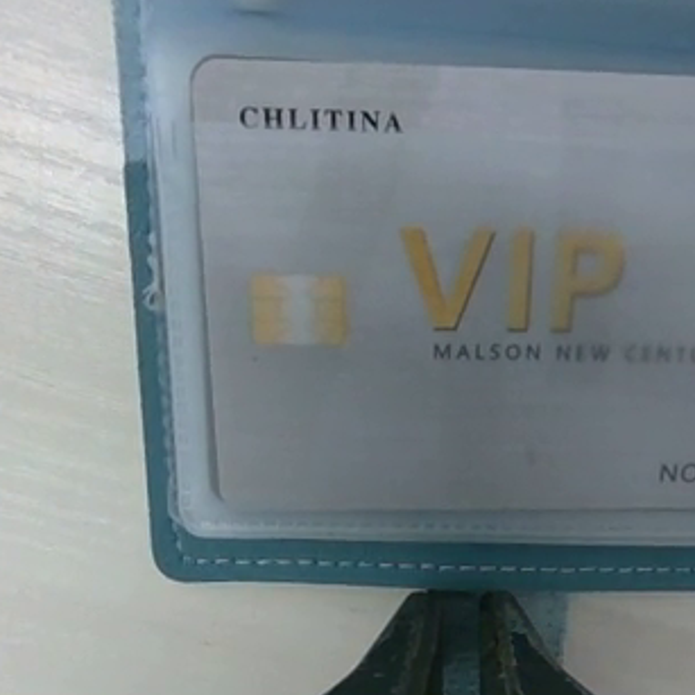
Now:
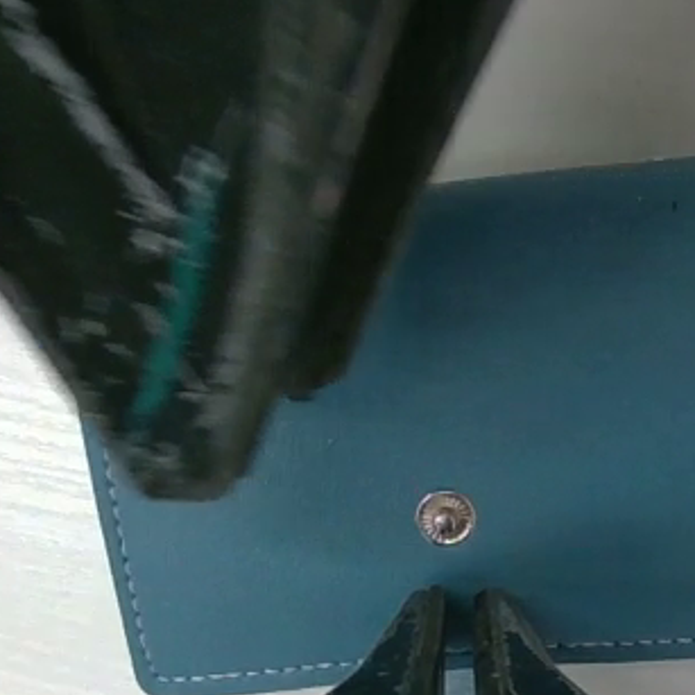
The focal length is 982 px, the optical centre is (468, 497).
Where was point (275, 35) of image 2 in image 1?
moved
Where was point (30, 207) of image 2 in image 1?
moved
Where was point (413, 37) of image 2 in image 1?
moved
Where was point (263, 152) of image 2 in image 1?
moved
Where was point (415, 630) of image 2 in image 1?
on the gripper
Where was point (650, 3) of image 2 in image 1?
out of view
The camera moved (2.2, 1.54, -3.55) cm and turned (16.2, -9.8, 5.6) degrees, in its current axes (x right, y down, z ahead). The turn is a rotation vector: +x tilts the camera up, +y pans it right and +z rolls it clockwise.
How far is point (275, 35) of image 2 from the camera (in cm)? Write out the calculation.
In image 1: it moved, so can't triangulate
Estimated depth ≈ 6.3 cm
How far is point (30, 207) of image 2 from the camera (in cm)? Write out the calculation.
In image 1: it moved, so can't triangulate
Estimated depth ≈ 8.2 cm
